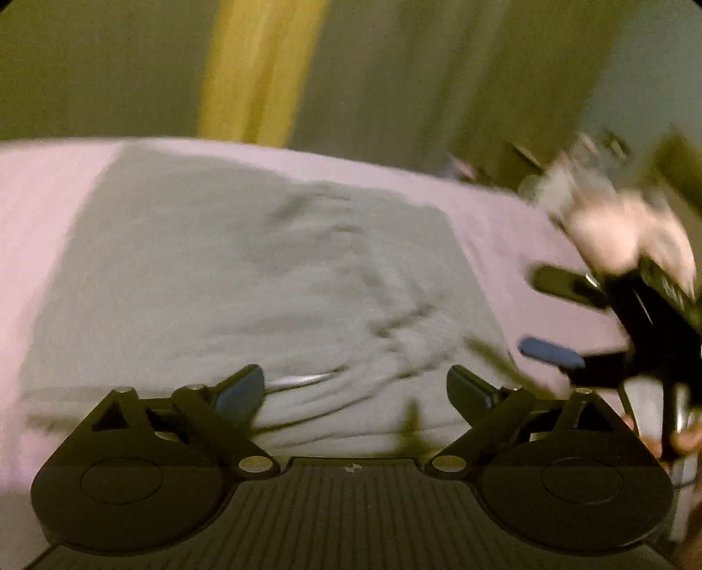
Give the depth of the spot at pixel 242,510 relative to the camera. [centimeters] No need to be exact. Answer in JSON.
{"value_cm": 5}
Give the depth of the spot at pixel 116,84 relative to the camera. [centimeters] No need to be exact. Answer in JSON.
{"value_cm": 69}
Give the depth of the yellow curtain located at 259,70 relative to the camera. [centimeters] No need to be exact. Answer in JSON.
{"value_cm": 80}
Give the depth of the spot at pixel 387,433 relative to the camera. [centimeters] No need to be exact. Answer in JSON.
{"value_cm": 20}
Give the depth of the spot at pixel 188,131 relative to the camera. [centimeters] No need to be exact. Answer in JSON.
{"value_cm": 90}
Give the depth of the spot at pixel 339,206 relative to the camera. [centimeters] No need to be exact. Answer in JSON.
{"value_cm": 28}
